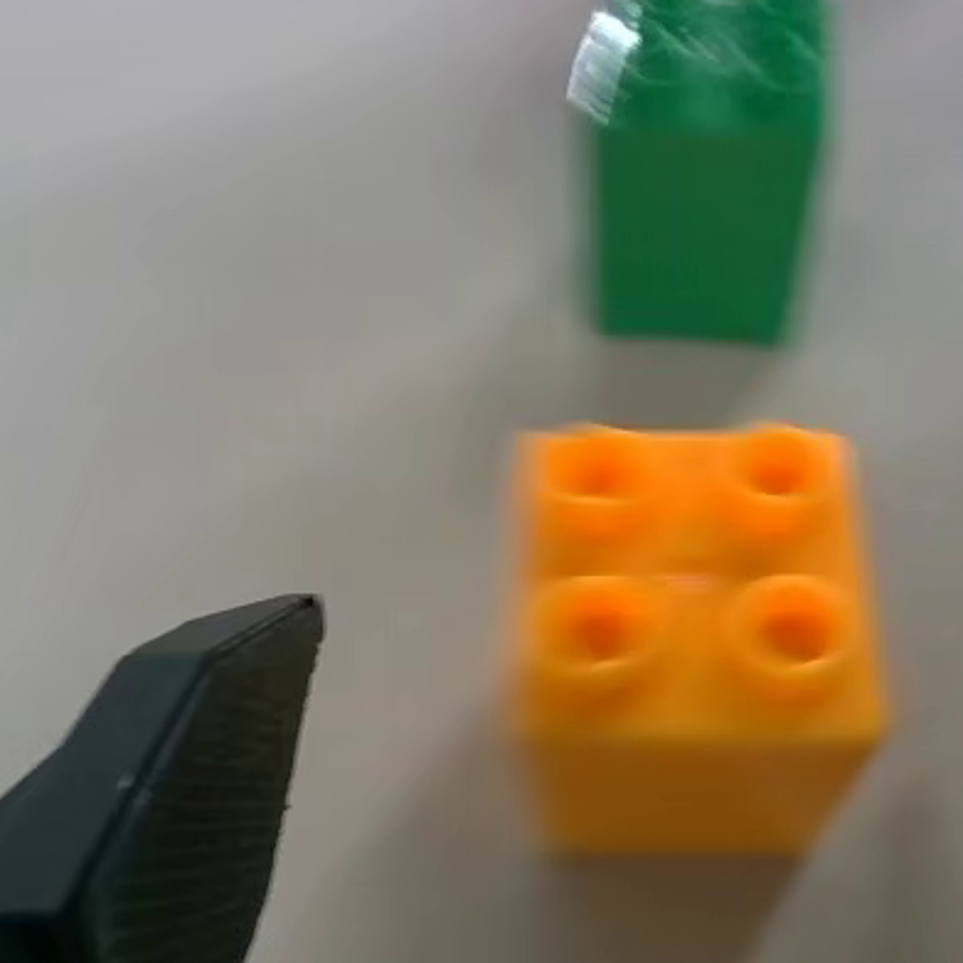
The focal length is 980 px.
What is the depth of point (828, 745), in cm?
8.9
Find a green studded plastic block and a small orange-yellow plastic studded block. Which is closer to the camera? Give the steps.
Green studded plastic block: pixel (705, 178), depth ≈ 13.6 cm
Small orange-yellow plastic studded block: pixel (693, 636), depth ≈ 9.4 cm
Depths: 9.4 < 13.6
Closer: small orange-yellow plastic studded block
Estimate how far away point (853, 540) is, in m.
0.098
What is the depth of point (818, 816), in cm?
10.1
